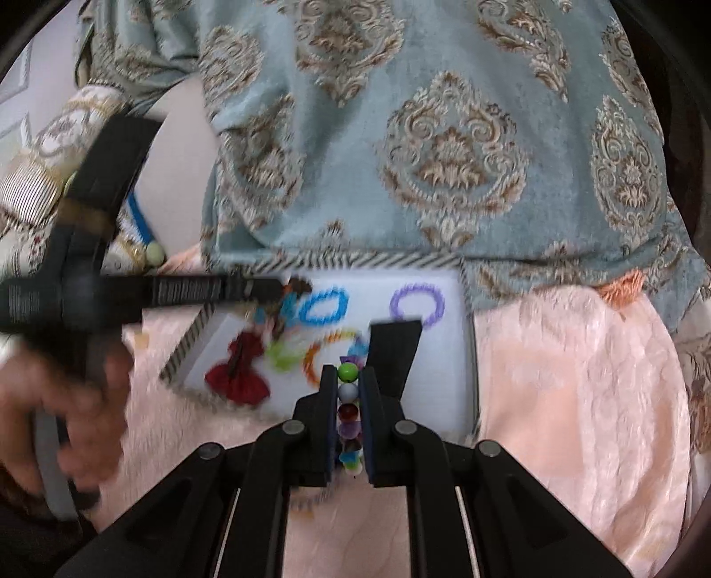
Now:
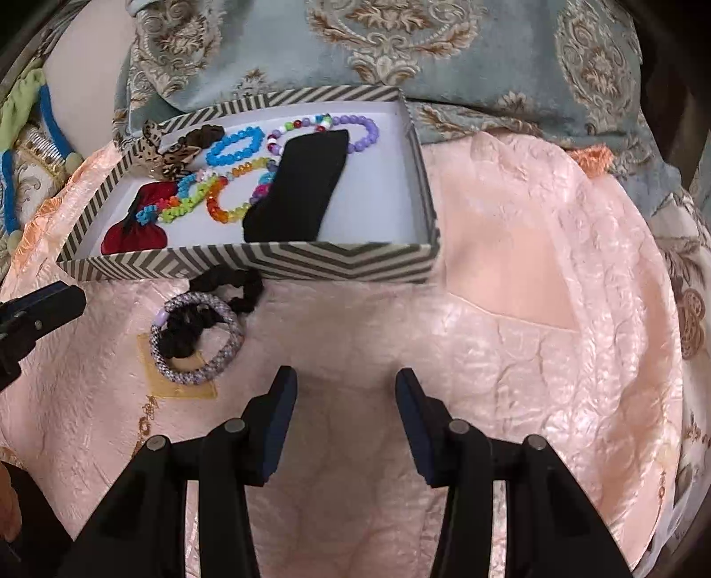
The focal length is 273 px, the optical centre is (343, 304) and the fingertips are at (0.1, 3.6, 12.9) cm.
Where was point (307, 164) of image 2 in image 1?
[390, 355]
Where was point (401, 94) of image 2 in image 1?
[462, 260]
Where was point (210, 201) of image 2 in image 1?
[306, 364]
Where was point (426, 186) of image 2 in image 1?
[477, 380]
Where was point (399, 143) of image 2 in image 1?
[461, 320]
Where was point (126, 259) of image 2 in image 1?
[232, 403]
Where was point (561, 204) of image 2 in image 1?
[591, 355]
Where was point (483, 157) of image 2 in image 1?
[528, 320]
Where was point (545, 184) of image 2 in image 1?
[578, 338]
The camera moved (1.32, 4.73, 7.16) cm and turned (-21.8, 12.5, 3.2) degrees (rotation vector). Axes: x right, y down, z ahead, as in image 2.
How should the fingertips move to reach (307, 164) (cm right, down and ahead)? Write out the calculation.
Same point in image 1: (390, 355)
Lens distortion: too large to triangulate
Depth by eye ≈ 16.2 cm
Right of the camera ≈ -2.4 cm
Down from the camera ≈ -9.2 cm
From the fingertips = (right, down, depth) − fingertips = (-2.4, -9.2, 16.2) − (0.1, 3.6, 12.9) = (-2.5, -12.8, 3.3) cm
Between the fingers? no
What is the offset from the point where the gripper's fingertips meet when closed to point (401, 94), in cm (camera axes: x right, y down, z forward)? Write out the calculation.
Same point in image 1: (462, 260)
Lens distortion: too large to triangulate
Depth by eye ≈ 20.8 cm
Right of the camera ≈ 5.8 cm
Down from the camera ≈ -20.9 cm
From the fingertips = (right, down, depth) − fingertips = (5.8, -20.9, 20.8) − (0.1, 3.6, 12.9) = (5.7, -24.5, 7.9) cm
Between the fingers? no
